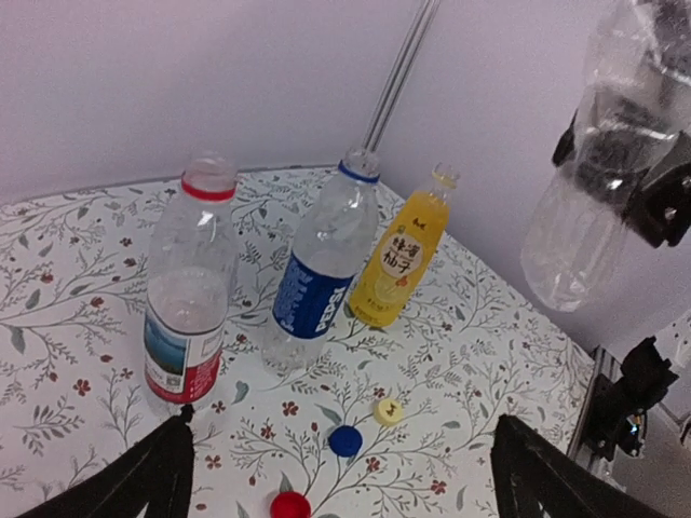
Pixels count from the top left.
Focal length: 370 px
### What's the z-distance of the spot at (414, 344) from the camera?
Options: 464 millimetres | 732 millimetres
464 millimetres

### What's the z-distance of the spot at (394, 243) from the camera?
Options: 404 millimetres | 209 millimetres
404 millimetres

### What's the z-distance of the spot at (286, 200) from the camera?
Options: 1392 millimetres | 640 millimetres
640 millimetres

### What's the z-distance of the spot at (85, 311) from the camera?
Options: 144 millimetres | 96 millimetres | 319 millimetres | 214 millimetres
319 millimetres

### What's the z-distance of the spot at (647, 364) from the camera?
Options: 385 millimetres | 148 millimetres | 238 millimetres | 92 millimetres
385 millimetres

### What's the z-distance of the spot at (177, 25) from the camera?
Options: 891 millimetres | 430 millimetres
430 millimetres

